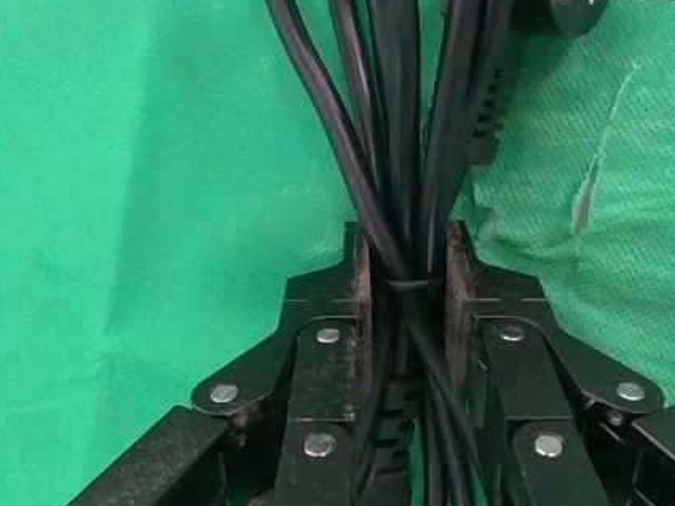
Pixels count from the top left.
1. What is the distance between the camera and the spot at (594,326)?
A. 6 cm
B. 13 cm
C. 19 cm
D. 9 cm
C
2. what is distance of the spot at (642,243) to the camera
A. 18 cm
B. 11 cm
A
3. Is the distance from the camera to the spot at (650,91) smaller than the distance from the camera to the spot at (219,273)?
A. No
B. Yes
B
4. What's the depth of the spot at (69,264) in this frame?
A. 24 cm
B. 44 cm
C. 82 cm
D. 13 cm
A
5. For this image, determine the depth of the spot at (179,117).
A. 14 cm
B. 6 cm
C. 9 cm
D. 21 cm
D
